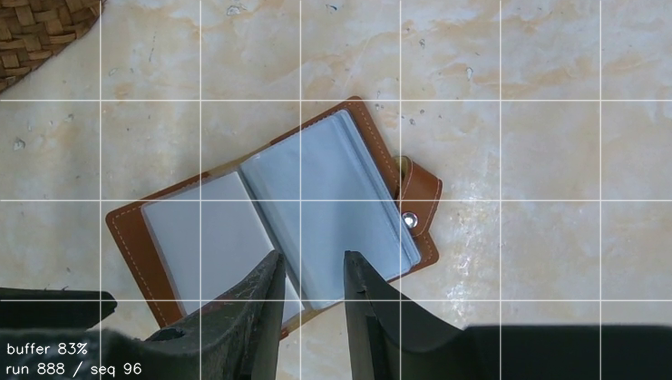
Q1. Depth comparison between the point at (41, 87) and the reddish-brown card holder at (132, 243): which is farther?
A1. My answer is the point at (41, 87).

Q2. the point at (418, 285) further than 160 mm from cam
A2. Yes.

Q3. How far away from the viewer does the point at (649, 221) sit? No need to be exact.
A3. 209 mm.

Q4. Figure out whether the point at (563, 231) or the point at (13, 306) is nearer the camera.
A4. It's the point at (13, 306).

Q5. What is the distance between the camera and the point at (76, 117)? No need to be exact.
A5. The depth is 247 mm.

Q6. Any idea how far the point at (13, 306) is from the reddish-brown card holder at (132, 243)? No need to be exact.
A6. 61 mm

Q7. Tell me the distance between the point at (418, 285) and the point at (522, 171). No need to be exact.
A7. Straight line: 85 mm.

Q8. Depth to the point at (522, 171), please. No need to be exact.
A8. 216 mm.

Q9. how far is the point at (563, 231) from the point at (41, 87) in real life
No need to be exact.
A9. Around 329 mm.

